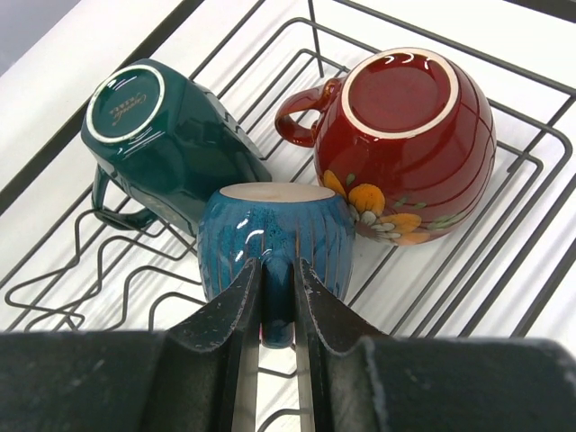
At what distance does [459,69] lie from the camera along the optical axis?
0.564ft

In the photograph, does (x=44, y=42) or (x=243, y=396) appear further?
(x=44, y=42)

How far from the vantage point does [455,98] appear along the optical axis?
6.41 inches

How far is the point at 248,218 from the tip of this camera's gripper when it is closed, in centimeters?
2.7

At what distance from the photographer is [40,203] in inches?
13.98

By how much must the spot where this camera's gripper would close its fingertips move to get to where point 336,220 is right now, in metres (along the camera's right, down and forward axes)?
(0.027, -0.020, 0.023)

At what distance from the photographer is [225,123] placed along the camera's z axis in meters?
0.19

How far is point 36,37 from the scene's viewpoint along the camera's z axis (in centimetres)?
47.2

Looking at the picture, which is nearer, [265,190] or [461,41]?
[265,190]

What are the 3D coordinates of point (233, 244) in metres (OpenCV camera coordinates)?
(-0.024, 0.011, 0.158)

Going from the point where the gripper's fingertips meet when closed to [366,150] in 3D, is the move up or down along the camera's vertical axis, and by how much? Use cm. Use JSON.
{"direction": "up", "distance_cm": 5.3}

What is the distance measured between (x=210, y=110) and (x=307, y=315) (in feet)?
0.44

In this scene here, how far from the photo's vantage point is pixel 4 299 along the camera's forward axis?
1.059 feet

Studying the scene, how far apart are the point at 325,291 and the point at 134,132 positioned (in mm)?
120

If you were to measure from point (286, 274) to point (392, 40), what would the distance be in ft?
0.88

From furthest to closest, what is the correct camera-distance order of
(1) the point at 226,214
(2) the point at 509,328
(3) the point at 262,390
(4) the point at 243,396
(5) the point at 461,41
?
(5) the point at 461,41 > (3) the point at 262,390 > (2) the point at 509,328 > (1) the point at 226,214 > (4) the point at 243,396

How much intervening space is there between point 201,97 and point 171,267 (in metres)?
0.16

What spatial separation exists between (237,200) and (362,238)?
0.399 ft

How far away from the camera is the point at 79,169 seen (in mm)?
356

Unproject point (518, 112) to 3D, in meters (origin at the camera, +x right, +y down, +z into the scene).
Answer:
(0.172, -0.080, 0.260)

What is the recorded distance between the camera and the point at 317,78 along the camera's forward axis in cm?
31.9

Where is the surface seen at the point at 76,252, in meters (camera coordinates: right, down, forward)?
(-0.193, 0.030, 0.318)

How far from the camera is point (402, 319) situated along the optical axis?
0.23 m

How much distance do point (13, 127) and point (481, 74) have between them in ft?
1.62

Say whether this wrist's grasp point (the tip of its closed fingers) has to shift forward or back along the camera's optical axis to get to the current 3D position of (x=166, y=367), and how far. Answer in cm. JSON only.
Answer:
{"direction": "back", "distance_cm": 11.6}

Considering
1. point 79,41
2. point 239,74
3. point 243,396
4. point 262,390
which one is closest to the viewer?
point 243,396

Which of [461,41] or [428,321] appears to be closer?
[428,321]
